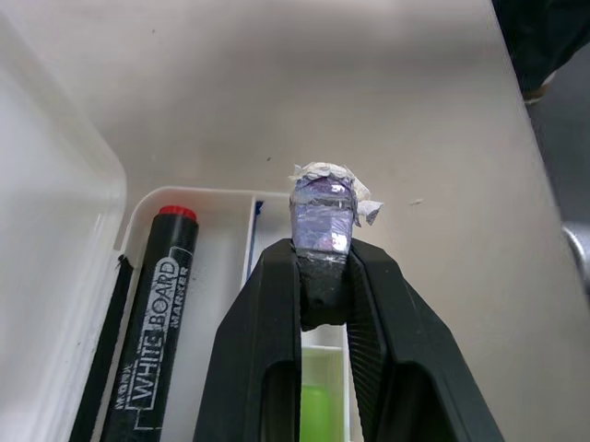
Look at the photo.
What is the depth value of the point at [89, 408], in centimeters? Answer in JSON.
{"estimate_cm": 12.6}
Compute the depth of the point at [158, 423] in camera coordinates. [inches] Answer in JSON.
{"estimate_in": 4.9}
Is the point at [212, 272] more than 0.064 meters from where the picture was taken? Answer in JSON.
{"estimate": true}
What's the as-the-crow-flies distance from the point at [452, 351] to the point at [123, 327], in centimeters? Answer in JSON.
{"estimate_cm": 12.5}
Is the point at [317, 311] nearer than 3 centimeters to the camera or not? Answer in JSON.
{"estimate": false}
